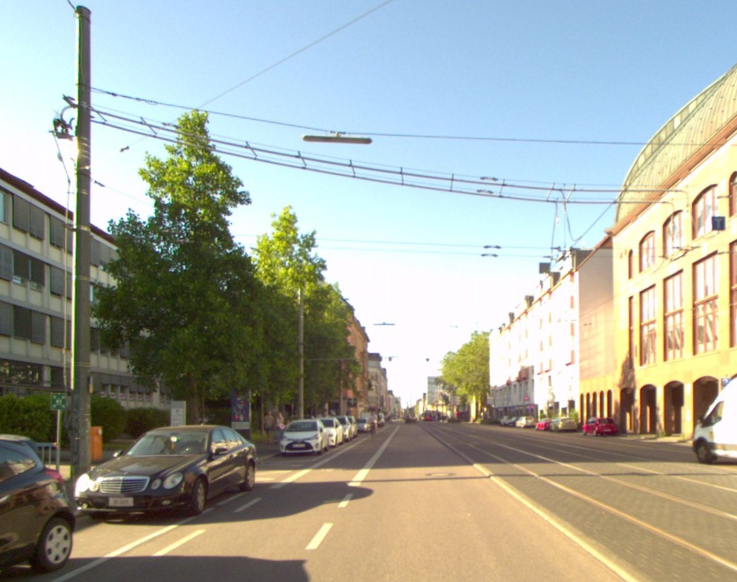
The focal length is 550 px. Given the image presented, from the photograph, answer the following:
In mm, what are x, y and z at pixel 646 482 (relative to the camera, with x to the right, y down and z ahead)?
(6163, 4108, 10845)

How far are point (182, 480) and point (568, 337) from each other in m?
51.8

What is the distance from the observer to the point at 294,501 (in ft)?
34.4

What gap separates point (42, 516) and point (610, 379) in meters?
44.3

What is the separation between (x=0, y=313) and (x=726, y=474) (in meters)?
37.1

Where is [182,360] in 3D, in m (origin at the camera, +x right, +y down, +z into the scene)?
(-7.25, 2.92, 22.71)

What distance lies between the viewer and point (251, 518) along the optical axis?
354 inches

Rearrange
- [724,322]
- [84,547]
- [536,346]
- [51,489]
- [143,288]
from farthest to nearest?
[536,346] → [724,322] → [143,288] → [84,547] → [51,489]

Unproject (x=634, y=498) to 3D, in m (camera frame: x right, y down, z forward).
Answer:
(4.86, 3.68, 8.90)

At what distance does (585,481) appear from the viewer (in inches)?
450

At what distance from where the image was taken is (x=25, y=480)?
573cm

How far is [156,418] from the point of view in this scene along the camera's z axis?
30309 millimetres

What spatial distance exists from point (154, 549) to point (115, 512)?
133cm

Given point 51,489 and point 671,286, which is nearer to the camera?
point 51,489

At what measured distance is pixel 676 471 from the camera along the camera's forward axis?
12857 millimetres

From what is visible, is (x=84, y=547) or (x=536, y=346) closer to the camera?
(x=84, y=547)

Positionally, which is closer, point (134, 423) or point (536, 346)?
point (134, 423)

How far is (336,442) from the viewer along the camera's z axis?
2687cm

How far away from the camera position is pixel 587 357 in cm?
5144

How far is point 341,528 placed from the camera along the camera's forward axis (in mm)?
7653

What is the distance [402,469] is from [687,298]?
80.3 feet

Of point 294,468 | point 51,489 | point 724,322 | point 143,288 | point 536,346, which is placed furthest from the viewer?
point 536,346

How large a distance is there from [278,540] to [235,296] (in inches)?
744
